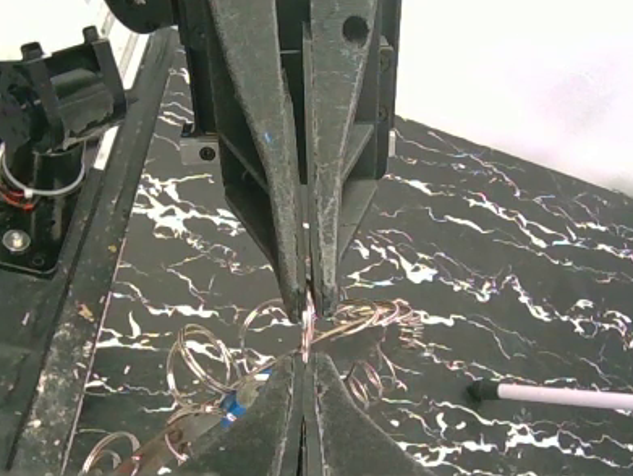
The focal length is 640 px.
I need to know which is nearer the camera, point (222, 266) or point (15, 107).
[A] point (15, 107)
[B] point (222, 266)
A
I need to know which is nearer the camera, point (415, 151) or point (285, 473).
[A] point (285, 473)
[B] point (415, 151)
A
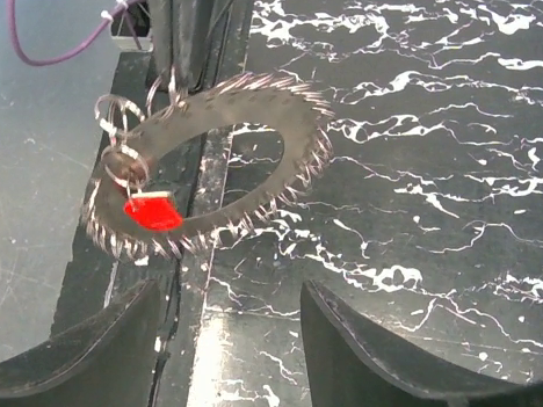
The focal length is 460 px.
I need to know which is nearer the camera, point (392, 106) or point (182, 64).
[A] point (182, 64)
[B] point (392, 106)
A
